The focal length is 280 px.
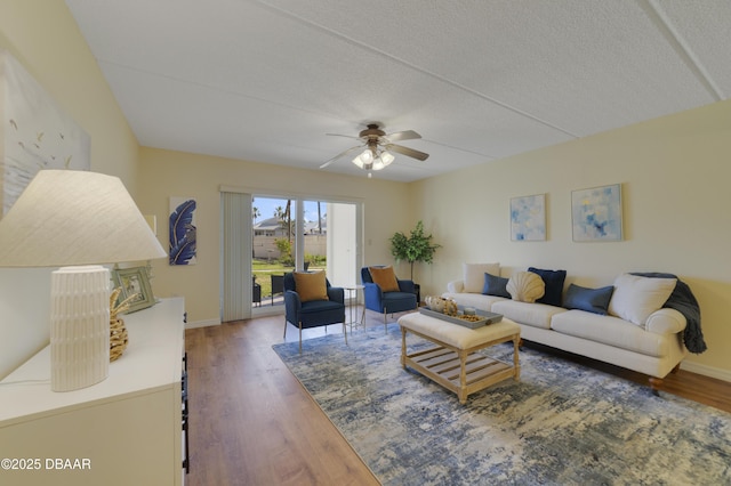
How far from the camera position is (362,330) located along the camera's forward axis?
4.05 m

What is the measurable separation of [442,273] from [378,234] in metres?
1.50

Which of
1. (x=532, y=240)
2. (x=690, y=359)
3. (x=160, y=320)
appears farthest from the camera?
(x=532, y=240)

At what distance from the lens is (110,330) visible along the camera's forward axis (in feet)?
3.78

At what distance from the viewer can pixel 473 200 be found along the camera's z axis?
4883 millimetres

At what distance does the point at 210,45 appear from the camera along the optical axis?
1887 millimetres

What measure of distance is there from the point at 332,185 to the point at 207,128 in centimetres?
241

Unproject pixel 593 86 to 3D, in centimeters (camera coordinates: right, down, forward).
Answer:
(190, -131, 236)

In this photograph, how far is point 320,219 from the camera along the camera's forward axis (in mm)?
5406

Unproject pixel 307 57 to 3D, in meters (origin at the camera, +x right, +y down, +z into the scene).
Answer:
(-0.41, -1.32, 2.01)

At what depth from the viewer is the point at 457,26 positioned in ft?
5.62

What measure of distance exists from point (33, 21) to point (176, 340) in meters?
1.57

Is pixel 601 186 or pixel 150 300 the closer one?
pixel 150 300

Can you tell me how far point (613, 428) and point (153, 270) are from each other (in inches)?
200

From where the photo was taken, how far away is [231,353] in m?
3.21

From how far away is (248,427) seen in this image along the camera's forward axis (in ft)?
6.44

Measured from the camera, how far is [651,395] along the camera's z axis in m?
2.34

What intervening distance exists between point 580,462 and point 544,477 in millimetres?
296

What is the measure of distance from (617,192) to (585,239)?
0.61m

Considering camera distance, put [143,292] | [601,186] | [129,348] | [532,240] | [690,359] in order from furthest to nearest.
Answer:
[532,240] → [601,186] → [690,359] → [143,292] → [129,348]

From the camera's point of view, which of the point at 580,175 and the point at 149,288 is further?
the point at 580,175

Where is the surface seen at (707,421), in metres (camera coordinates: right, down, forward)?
(2.40, 1.26, 1.99)

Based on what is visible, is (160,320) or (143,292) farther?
(143,292)
